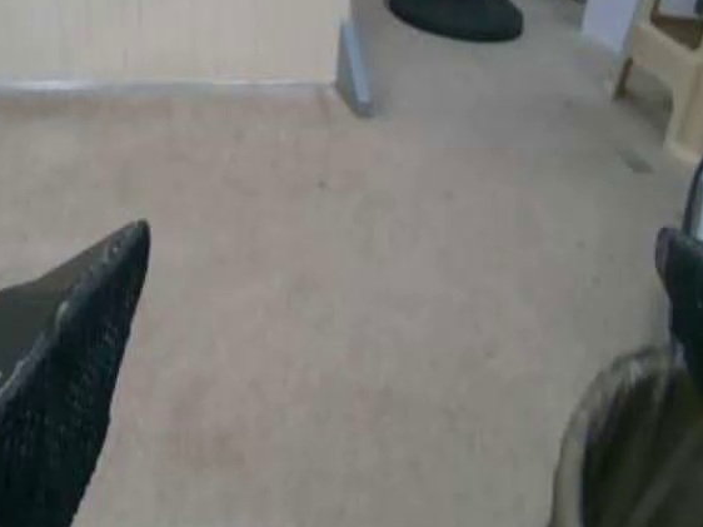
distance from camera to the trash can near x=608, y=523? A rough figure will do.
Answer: About 36 centimeters.
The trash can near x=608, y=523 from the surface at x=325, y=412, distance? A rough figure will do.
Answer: About 35 centimeters.
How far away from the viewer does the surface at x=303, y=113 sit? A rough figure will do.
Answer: About 120 centimeters.
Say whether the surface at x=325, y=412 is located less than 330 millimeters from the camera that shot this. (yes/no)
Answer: No.
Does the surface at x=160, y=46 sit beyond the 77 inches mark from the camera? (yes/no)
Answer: No.
